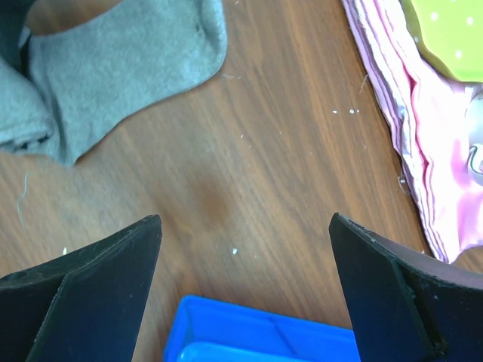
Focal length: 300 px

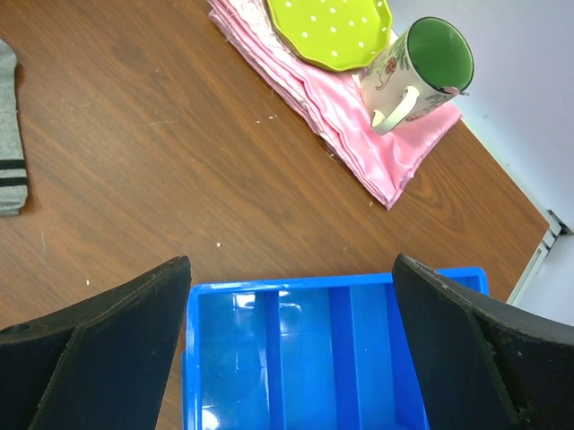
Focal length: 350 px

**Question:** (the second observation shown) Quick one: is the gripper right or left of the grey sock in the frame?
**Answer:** Right.

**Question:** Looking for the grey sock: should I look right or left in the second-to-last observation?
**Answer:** Left.

